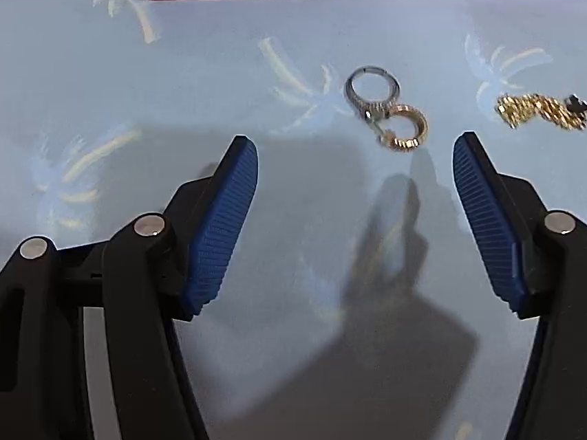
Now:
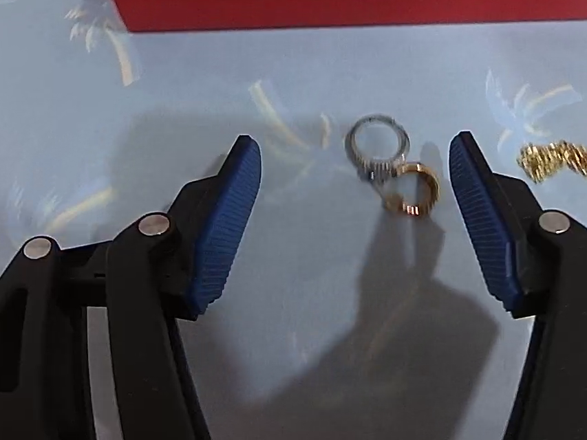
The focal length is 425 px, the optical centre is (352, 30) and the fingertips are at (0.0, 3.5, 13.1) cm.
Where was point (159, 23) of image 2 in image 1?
out of view
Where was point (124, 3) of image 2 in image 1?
out of view
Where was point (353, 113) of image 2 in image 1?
[350, 64]
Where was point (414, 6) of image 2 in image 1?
out of view
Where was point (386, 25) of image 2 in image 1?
out of view
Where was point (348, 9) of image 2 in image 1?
out of view
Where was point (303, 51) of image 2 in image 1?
[305, 14]
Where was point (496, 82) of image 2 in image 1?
[475, 43]
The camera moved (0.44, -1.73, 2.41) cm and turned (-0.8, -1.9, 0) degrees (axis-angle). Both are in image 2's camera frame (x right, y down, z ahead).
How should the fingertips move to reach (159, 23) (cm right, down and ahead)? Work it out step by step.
Match in image 1: out of view, so can't triangulate
Depth ≈ 15.4 cm
Right of the camera ≈ -7.6 cm
Down from the camera ≈ -0.3 cm
From the fingertips = (right, down, depth) - fingertips = (-7.6, -0.3, 15.4) - (0.0, 3.5, 13.1) = (-7.6, -3.8, 2.3) cm
Would closing now pinch that exact spot? no
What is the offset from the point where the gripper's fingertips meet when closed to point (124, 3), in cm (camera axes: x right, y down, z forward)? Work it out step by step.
Match in image 1: out of view, so can't triangulate
Depth ≈ 14.3 cm
Right of the camera ≈ -8.6 cm
Down from the camera ≈ -1.0 cm
From the fingertips = (right, down, depth) - fingertips = (-8.6, -1.0, 14.3) - (0.0, 3.5, 13.1) = (-8.6, -4.5, 1.2) cm
Would closing now pinch that exact spot? no
